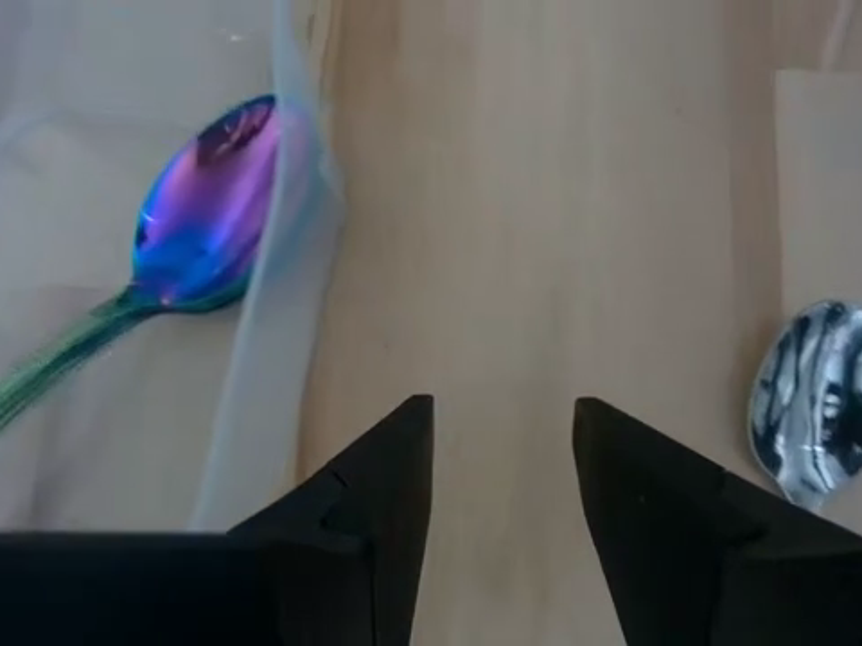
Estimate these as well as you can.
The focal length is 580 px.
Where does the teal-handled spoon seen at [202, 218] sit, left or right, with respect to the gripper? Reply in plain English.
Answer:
To center on the teal-handled spoon seen at [202, 218], the arm must translate left.
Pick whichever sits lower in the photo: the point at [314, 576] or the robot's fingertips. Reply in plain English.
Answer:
In the photo, the point at [314, 576] appears lower than the robot's fingertips.
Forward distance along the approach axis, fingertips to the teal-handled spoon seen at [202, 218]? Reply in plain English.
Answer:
The along-axis distance from the fingertips to the teal-handled spoon seen at [202, 218] works out to 5.7cm.
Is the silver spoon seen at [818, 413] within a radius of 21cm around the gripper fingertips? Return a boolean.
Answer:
true
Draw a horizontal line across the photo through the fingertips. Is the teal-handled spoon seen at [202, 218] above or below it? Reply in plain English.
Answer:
The teal-handled spoon seen at [202, 218] appears above the fingertips in the photo.
